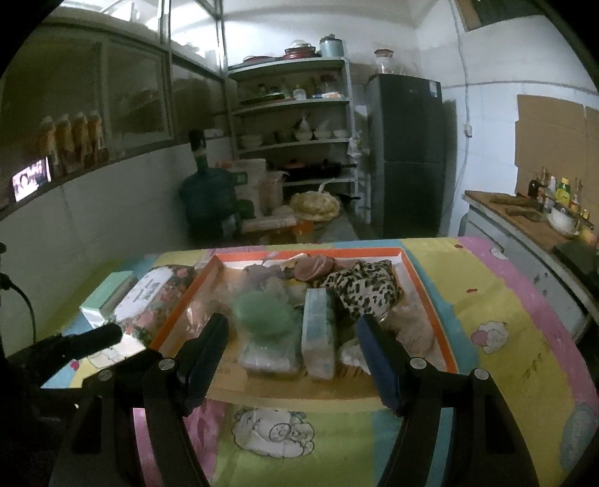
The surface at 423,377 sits 0.07 m from the camera.
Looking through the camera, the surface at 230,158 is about 1.70 m away.
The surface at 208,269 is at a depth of 0.35 m.
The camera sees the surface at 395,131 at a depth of 1.46 m.
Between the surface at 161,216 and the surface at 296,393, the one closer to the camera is the surface at 296,393.
